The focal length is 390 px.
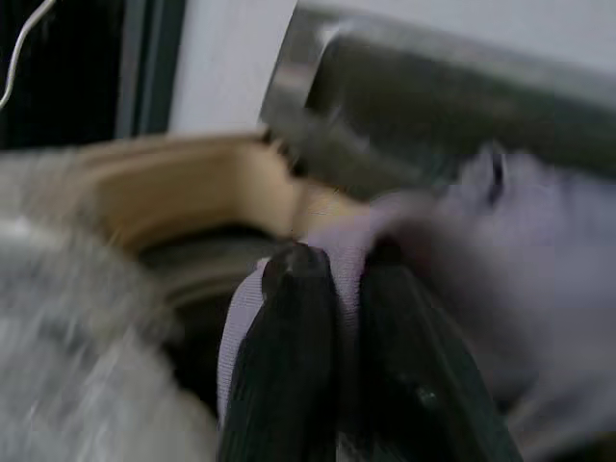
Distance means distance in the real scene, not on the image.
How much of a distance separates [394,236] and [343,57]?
33.3 cm

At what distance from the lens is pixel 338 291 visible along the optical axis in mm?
74

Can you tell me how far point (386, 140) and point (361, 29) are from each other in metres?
0.10

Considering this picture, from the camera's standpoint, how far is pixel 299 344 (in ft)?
0.20

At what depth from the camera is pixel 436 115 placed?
340 mm

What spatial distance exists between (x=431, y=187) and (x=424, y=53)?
0.11m

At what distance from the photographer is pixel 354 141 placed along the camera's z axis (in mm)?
382

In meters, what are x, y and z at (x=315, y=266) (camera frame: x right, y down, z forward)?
(0.000, 0.007, 0.075)

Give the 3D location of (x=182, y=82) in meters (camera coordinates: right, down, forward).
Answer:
(-0.241, -0.267, 0.720)

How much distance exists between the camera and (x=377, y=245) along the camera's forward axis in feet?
0.27

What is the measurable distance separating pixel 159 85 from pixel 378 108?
0.51 m

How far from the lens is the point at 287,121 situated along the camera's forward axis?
413mm

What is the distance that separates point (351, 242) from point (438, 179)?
28.6cm

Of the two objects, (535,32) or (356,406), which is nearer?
(356,406)

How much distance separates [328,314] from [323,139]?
348mm

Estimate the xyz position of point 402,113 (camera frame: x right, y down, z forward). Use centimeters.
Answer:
(8.0, -10.3, 35.5)

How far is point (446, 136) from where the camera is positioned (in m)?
0.34

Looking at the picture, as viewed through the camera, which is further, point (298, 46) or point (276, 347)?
point (298, 46)

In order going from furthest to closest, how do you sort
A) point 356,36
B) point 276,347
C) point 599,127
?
point 356,36
point 599,127
point 276,347

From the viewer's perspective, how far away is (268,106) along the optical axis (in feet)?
1.37

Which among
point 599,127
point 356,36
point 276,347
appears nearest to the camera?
point 276,347

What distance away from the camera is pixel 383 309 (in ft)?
0.22

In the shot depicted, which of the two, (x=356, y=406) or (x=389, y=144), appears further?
(x=389, y=144)
